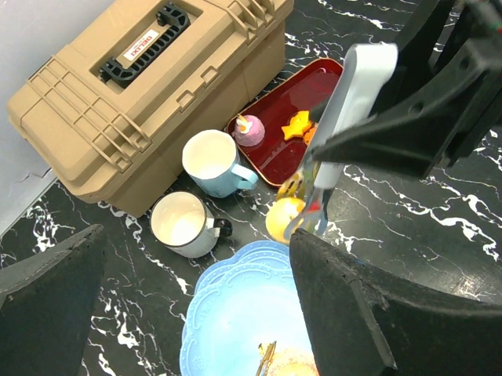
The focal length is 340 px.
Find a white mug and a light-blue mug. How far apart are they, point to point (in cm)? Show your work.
White mug: at (187, 227), depth ≈ 49.3 cm
Light-blue mug: at (221, 176), depth ≈ 49.7 cm
Offset across the image ≈ 8.9 cm
Depth offset = 49.7 − 49.3 = 0.4 cm
Total distance = √(offset across the image² + depth offset²) = √(8.9² + 0.4²) = 8.9 cm
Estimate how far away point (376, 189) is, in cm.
53.2
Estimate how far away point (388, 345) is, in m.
0.070
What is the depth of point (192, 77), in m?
0.469
